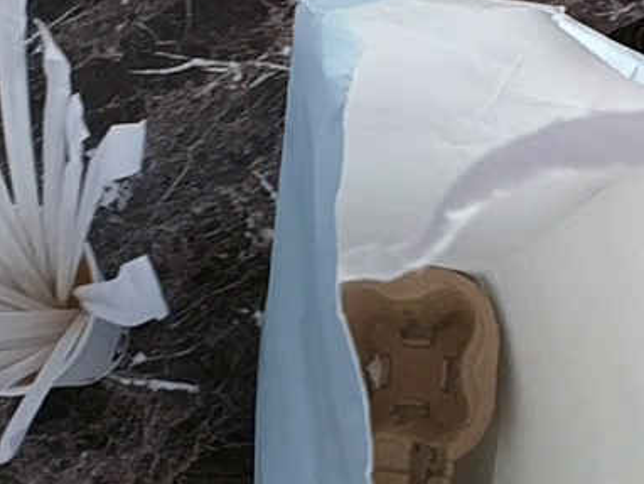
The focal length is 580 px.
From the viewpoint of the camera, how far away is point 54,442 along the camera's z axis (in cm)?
31.6

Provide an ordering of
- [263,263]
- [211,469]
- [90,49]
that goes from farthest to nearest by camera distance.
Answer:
[90,49] > [263,263] > [211,469]

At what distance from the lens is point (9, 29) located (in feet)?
0.532

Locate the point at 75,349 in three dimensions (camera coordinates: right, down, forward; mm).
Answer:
(-106, 44, 229)

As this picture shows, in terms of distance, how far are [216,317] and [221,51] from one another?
0.195 meters

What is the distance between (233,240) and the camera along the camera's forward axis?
0.363 m

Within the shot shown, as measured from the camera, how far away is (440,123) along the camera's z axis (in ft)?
0.708

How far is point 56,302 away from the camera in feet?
0.914

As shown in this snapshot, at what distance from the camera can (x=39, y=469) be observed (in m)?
0.310

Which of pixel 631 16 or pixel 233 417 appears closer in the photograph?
pixel 233 417

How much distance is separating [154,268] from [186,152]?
0.082 m

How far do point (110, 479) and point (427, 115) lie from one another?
0.891 ft

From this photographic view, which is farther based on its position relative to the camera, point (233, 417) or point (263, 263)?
point (263, 263)

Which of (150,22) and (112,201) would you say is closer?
(112,201)

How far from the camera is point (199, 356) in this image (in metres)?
0.339

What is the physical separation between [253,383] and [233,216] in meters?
0.106

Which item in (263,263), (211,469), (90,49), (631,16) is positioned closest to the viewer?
(211,469)

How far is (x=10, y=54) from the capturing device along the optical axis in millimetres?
170

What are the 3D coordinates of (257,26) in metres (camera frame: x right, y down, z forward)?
(-0.049, -0.162, 0.414)

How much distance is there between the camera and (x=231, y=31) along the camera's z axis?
411 mm

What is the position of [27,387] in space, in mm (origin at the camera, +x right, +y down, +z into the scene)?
(-129, 61, 225)

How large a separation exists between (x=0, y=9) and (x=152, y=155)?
8.72 inches

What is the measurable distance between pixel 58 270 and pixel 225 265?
11.9 centimetres
